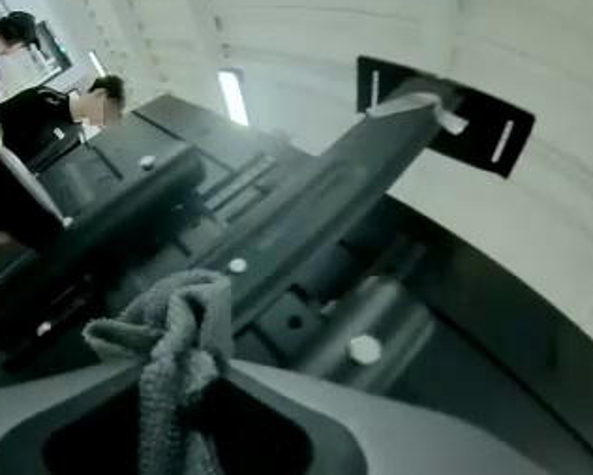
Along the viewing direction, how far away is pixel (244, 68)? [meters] 2.144 meters.
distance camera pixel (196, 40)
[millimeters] 1937 millimeters.
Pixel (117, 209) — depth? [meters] 0.201 meters.
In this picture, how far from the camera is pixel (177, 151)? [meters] 0.233 meters.
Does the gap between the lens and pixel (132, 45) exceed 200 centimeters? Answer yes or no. Yes.
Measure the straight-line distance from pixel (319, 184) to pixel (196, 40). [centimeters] 243.4 centimeters.
